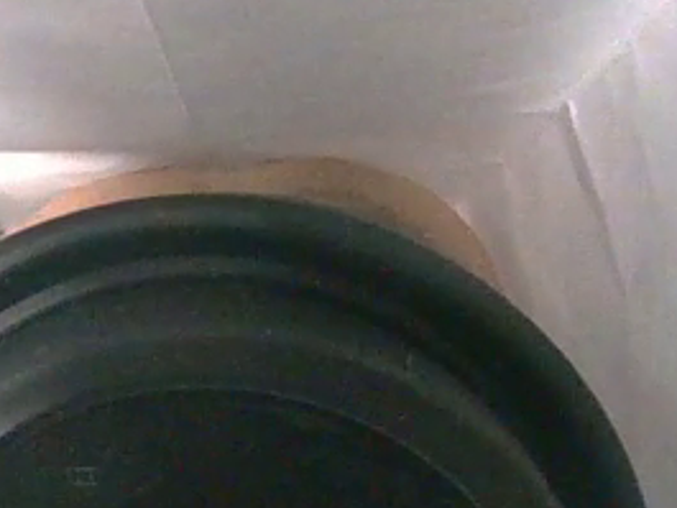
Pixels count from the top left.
Camera distance of point (611, 493)? (Unit: centimetres) No need to be exact. Just the number. Answer: 10
At what distance from the camera does point (90, 320) appear? (Unit: centimetres) No need to be exact. Just the number. Answer: 8
Checking: how far is point (174, 465) from my camera right now? (Unit: centimetres) No need to be exact. Just the number. Answer: 8
How far is point (527, 345) from me, looking through this camera? (Unit: centimetres) No need to be exact. Just the number. Answer: 9
What's the distance from my viewpoint to point (42, 343)? (Unit: centimetres) No need to be exact. Just the number. Answer: 8
Estimate, in the real 3D scene, the distance from point (611, 493) to point (42, 343). (Unit: centimetres) No need to be exact. Just the number. Answer: 6
